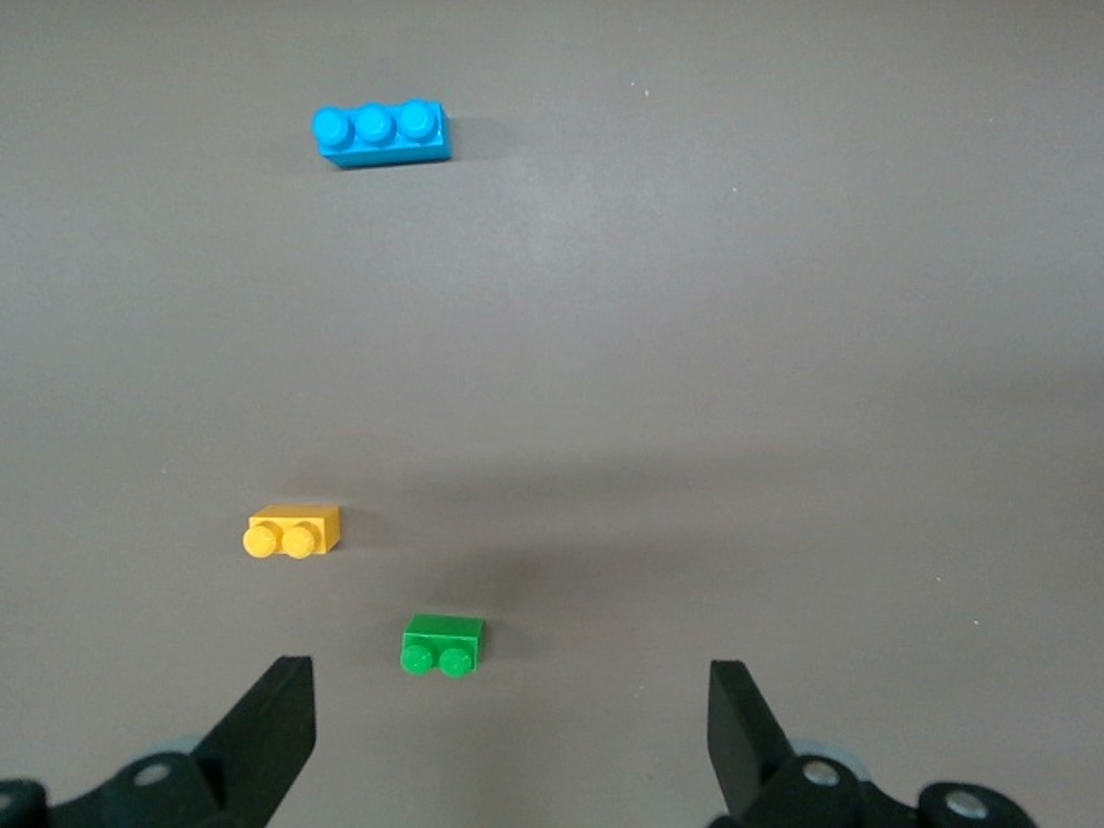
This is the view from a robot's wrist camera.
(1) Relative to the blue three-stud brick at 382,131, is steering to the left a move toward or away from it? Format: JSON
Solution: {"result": "toward"}
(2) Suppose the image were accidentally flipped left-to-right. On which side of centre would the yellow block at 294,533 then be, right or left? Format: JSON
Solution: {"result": "right"}
